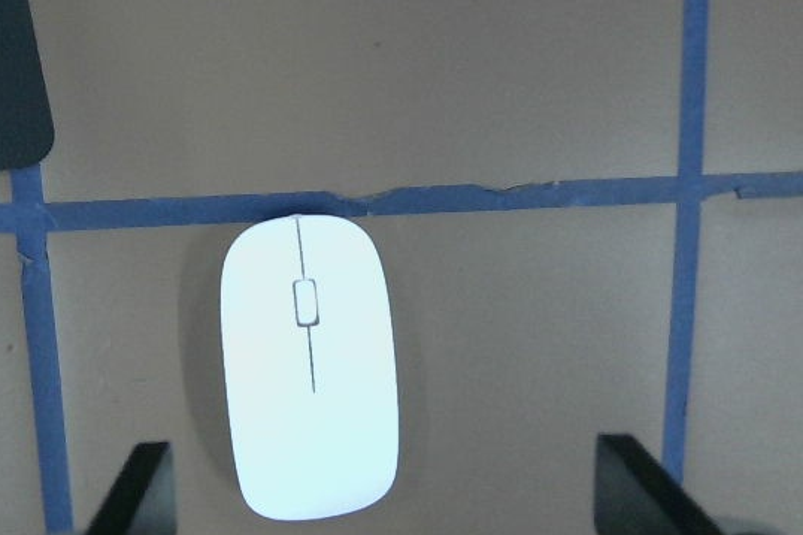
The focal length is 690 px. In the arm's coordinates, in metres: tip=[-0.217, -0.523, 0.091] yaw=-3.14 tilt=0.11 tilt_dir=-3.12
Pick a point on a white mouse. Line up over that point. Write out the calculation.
White mouse: pixel (303, 308)
Going straight down, the gripper lands at: (339, 352)
Gap right in the picture ≈ -0.012 m
Gap up in the picture ≈ 0.015 m
Picture right, in the arm's axes = (cos(yaw), sin(yaw)) = (cos(-3.14), sin(-3.14)) = (-1.000, -0.002)
Picture up, in the arm's axes = (-sin(yaw), cos(yaw)) = (0.002, -1.000)
Move = gap right * picture right + gap up * picture up = -0.012 * (-1.000, -0.002) + 0.015 * (0.002, -1.000) = (0.012, -0.015) m
New position = tip + move = (-0.217, -0.523) + (0.012, -0.015) = (-0.205, -0.538) m
Distance to move = sqrt(0.012^2 + (-0.015)^2) = 0.019 m
Lined up before moving (within 0.02 m)? 0.019 < 0.02, so yes
